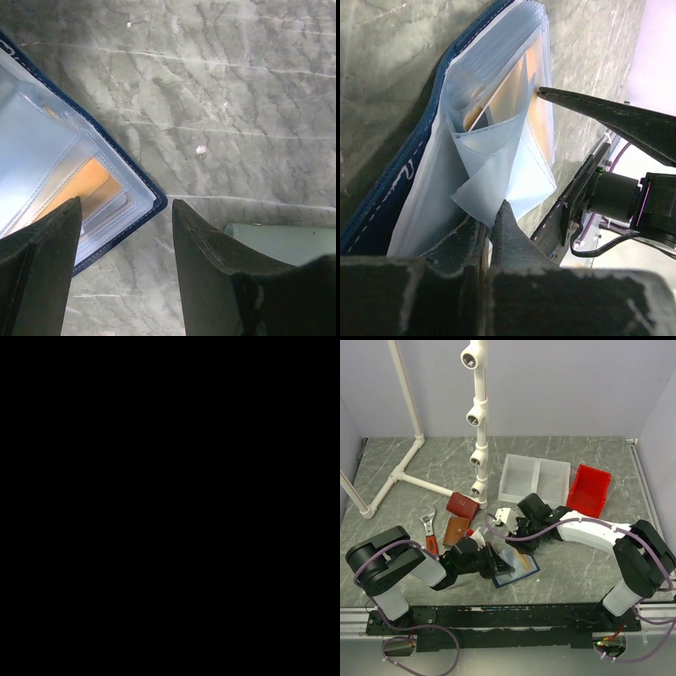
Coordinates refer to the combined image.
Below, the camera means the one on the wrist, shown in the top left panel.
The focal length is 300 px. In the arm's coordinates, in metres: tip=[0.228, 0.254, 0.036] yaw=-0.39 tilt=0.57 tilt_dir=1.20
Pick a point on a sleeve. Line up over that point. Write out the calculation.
Sleeve: at (87, 180)
Spot straight below the gripper: (126, 189)
Offset right in the picture ≈ -0.020 m
Offset up in the picture ≈ 0.008 m
Picture right, in the arm's axes = (cos(yaw), sin(yaw)) = (cos(-0.39), sin(-0.39)) = (0.925, -0.380)
Picture up, in the arm's axes = (-sin(yaw), cos(yaw)) = (0.380, 0.925)
Move = offset right × picture right + offset up × picture up = -0.020 × (0.925, -0.380) + 0.008 × (0.380, 0.925) = (-0.015, 0.015) m
Goal = tip + move = (0.228, 0.254) + (-0.015, 0.015) = (0.213, 0.269) m
Distance to move = √((-0.015)² + 0.015²) = 0.021 m
Lined up to begin with (within 0.02 m)? 0.021 ≥ 0.02, so no
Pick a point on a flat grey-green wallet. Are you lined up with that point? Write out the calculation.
Flat grey-green wallet: at (317, 241)
Spot straight below the gripper: (126, 189)
Offset right in the picture ≈ 0.107 m
Offset up in the picture ≈ -0.029 m
Picture right, in the arm's axes = (cos(yaw), sin(yaw)) = (cos(-0.39), sin(-0.39)) = (0.925, -0.380)
Picture up, in the arm's axes = (-sin(yaw), cos(yaw)) = (0.380, 0.925)
Move = offset right × picture right + offset up × picture up = 0.107 × (0.925, -0.380) + (-0.029) × (0.380, 0.925) = (0.088, -0.067) m
Goal = tip + move = (0.228, 0.254) + (0.088, -0.067) = (0.316, 0.187) m
Distance to move = √(0.088² + (-0.067)²) = 0.111 m
Lined up (within 0.02 m)? 0.111 ≥ 0.02, so no
